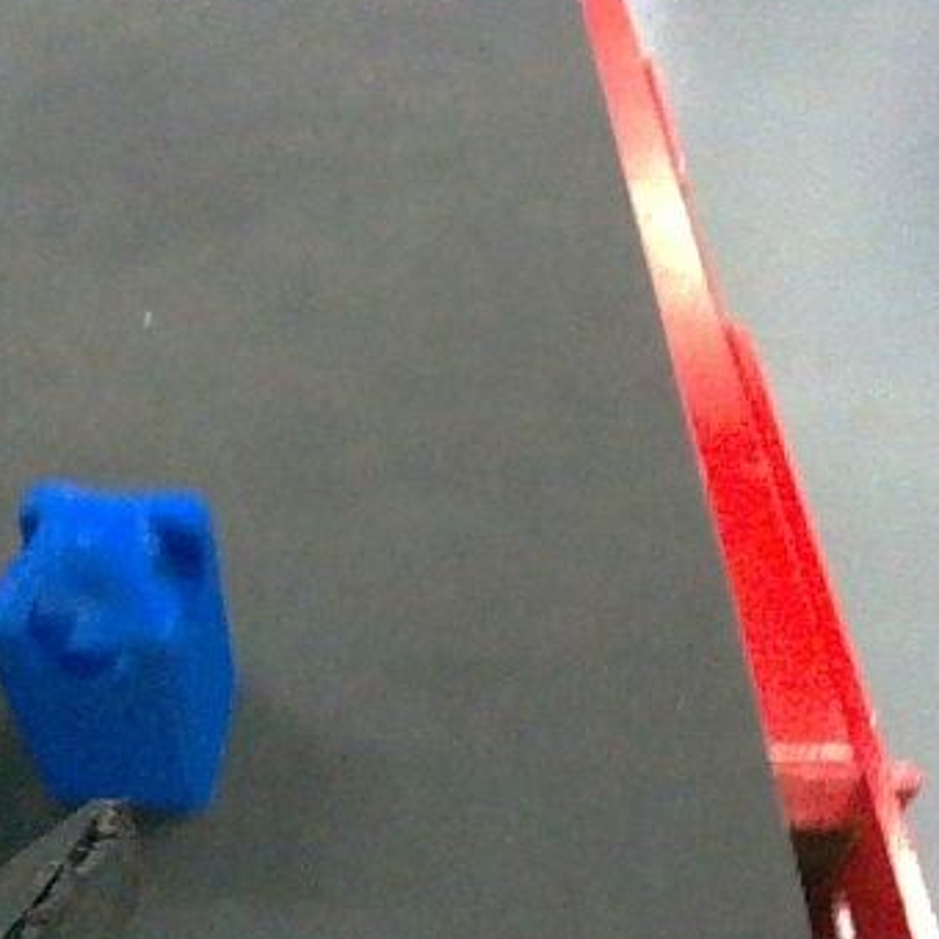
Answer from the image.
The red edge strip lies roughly 269 mm from the fingertips.
